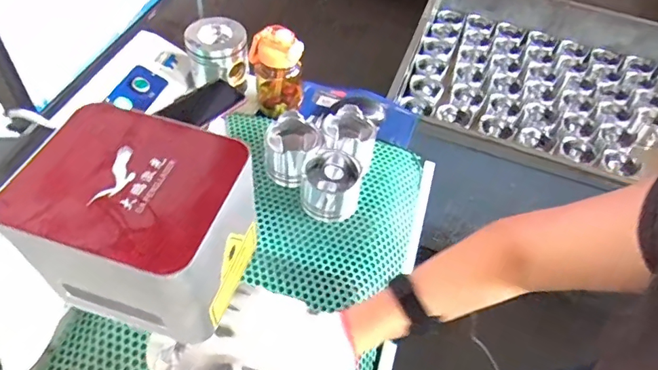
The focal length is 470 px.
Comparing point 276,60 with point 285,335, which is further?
point 276,60

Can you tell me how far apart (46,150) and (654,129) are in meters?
1.494

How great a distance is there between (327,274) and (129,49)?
2.051 ft

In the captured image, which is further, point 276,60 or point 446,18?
point 446,18

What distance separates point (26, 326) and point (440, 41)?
1.370 m

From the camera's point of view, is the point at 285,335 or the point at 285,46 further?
the point at 285,46

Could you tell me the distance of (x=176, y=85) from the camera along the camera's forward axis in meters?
0.950

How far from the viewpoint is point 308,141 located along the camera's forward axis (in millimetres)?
773

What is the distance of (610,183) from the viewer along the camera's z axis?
101.1 centimetres

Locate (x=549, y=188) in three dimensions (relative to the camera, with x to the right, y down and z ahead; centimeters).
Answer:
(51.4, 0.7, 109.3)

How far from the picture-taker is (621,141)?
1.275 metres

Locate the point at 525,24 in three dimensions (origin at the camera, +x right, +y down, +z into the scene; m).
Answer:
(0.676, -0.555, 1.613)

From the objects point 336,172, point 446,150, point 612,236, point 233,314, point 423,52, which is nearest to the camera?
point 612,236

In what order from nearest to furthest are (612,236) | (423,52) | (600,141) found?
1. (612,236)
2. (600,141)
3. (423,52)

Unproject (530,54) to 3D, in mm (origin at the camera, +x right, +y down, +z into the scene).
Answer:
(654, -425, 1524)

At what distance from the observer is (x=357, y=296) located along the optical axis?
0.673m

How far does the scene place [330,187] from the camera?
27.70 inches

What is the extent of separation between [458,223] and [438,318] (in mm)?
878

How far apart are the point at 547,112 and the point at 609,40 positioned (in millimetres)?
486

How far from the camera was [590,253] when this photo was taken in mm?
373

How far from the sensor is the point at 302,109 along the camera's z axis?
37.72 inches

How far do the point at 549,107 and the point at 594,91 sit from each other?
0.205m

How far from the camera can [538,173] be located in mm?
1073
